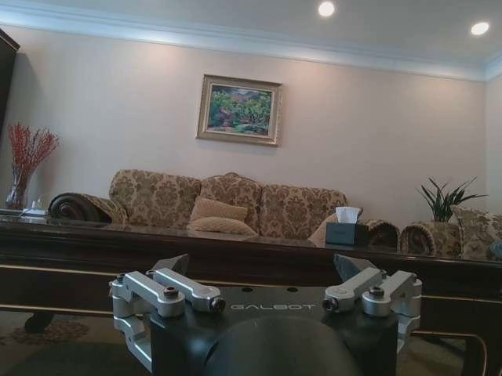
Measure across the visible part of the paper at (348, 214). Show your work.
Real size ≈ 8.9 cm
Edges: (336, 214), (359, 215)
Size in the image = √((359 − 336)² + (215 − 214)²) = 23 px
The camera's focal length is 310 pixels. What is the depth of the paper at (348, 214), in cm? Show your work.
Distance = focal length × real size / size in the image = 310 × 8.9 / 23 = 120.0 cm
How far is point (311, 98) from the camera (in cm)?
312.7
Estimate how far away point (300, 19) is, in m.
2.89
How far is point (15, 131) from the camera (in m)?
2.62
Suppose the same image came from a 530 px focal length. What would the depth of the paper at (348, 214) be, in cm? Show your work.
Distance = focal length × real size / size in the image = 530 × 8.9 / 23 = 205.1 cm
